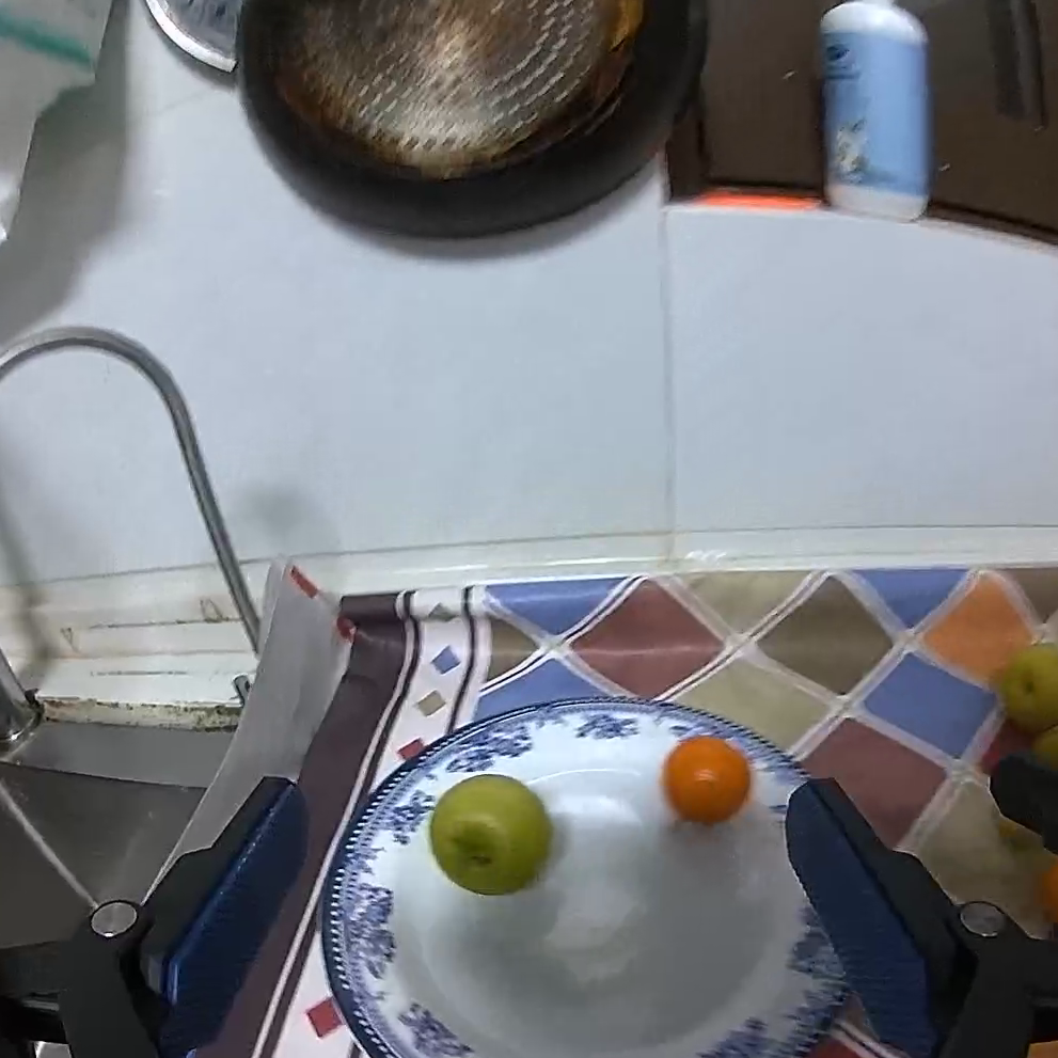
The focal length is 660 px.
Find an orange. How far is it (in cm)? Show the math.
Pixel: (706, 780)
Edge pixels: (696, 823), (717, 737)
Apparent size = √((717 − 696)² + (823 − 737)²) = 89 px
Physical size ≈ 3.8 cm
Distance from the camera = focal length × physical size ÷ apparent size = 660 × 3.8 ÷ 89 = 28.2 cm
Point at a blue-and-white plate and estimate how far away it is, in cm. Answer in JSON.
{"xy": [449, 1056], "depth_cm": 18.8}
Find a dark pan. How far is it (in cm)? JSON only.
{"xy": [449, 63], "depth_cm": 20.5}
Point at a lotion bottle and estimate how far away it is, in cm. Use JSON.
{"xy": [873, 84], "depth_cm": 23.1}
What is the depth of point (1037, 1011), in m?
0.049
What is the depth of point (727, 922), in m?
0.231
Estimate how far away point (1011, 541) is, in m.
0.363
